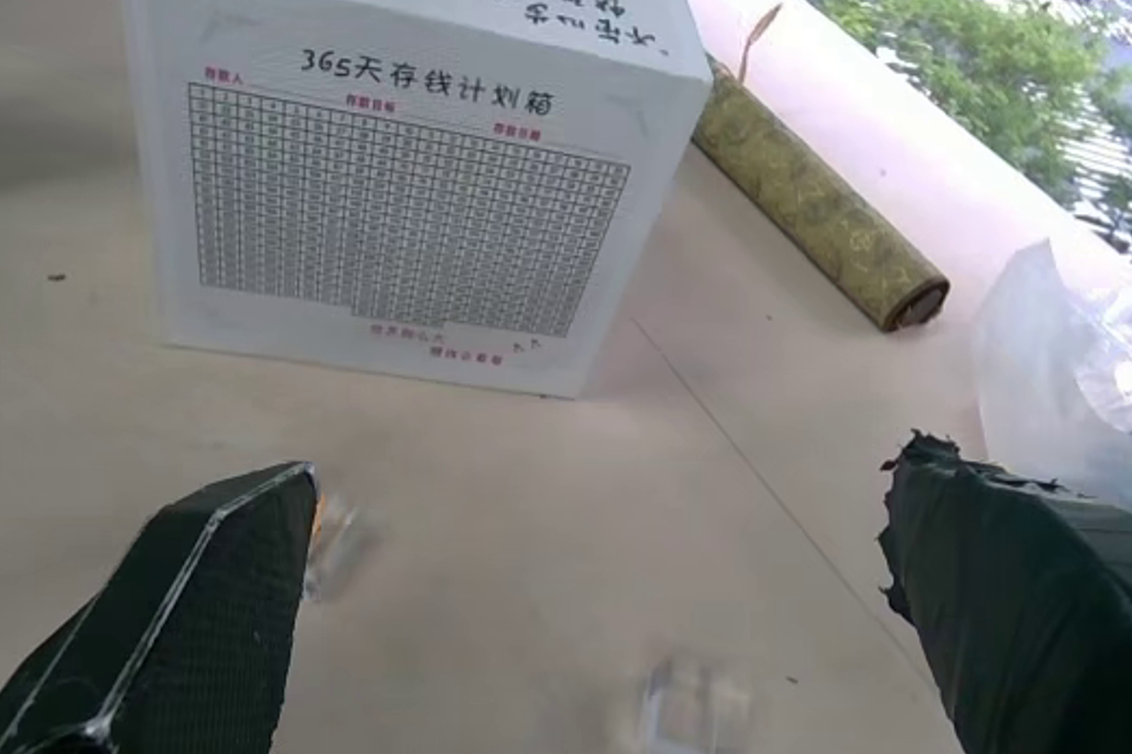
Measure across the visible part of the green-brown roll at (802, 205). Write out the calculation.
Actual size ≈ 3.6 cm
Edges: (780, 228), (835, 173)
Size in the image = √((835 - 780)² + (228 - 173)²) = 78 px
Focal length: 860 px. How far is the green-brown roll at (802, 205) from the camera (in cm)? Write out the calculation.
Distance = focal length × actual size / size in the image = 860 × 3.6 / 78 = 39.7 cm
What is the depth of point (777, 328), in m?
0.399
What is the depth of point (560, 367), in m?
0.333
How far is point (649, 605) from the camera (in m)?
0.301
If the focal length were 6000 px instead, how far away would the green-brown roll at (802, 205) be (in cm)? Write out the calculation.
Distance = focal length × actual size / size in the image = 6000 × 3.6 / 78 = 276.9 cm
